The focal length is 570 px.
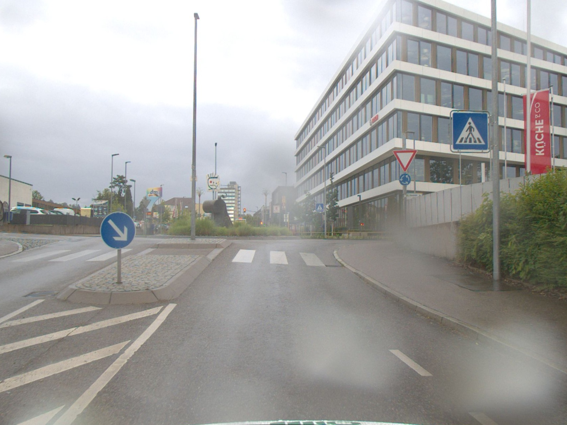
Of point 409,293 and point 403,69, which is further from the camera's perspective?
point 403,69

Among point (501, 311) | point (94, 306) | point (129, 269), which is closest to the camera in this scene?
point (501, 311)

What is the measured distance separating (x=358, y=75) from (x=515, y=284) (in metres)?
5.03

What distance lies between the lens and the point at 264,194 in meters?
36.5

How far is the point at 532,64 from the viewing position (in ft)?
42.4

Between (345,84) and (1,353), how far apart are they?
8.46 meters

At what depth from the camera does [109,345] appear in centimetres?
634

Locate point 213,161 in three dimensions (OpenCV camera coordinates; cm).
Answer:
(-118, -82, 965)

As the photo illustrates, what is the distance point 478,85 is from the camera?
233ft

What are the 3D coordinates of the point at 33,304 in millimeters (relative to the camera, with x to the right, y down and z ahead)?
(-3902, 1372, 8952)

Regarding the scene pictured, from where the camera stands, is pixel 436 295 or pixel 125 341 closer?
pixel 125 341

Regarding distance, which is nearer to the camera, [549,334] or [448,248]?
[549,334]

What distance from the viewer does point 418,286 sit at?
36.3ft

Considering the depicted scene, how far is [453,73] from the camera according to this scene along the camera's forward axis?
38.1 feet

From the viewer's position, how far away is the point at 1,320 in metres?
7.33

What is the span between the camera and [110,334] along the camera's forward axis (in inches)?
267

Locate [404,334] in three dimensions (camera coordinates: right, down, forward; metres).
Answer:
(1.57, 1.51, 7.44)

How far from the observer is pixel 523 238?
10962 mm

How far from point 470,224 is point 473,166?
63.5m

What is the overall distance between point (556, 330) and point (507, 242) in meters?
4.86

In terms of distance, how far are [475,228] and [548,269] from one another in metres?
3.51

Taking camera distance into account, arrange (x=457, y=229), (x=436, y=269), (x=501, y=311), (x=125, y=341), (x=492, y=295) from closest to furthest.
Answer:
(x=125, y=341) < (x=501, y=311) < (x=492, y=295) < (x=436, y=269) < (x=457, y=229)

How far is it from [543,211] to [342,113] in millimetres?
4369
